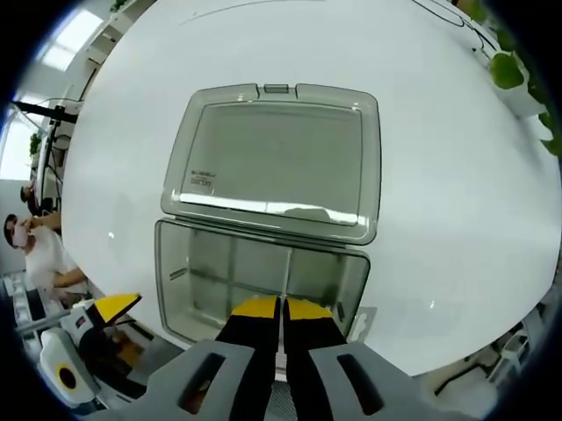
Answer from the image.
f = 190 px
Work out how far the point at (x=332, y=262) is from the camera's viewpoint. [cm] About 14.9 centimeters.
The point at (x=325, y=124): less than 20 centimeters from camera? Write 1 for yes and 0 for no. 1
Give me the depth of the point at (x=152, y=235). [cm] About 18.0 centimeters.
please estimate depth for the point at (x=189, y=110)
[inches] About 5.3 inches.
